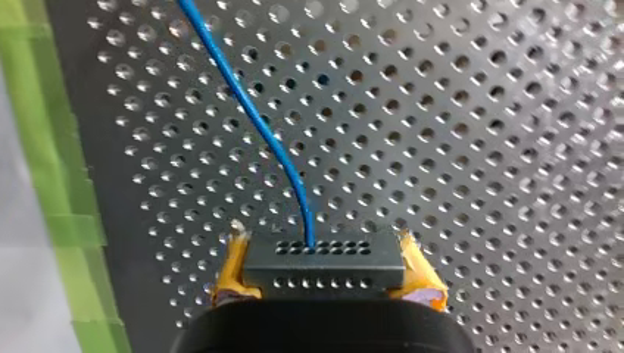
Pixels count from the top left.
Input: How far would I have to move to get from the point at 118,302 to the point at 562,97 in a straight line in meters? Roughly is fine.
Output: 0.34 meters
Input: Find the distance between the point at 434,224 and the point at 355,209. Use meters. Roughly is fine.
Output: 0.05 meters
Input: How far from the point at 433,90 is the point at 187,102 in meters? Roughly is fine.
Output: 0.15 meters
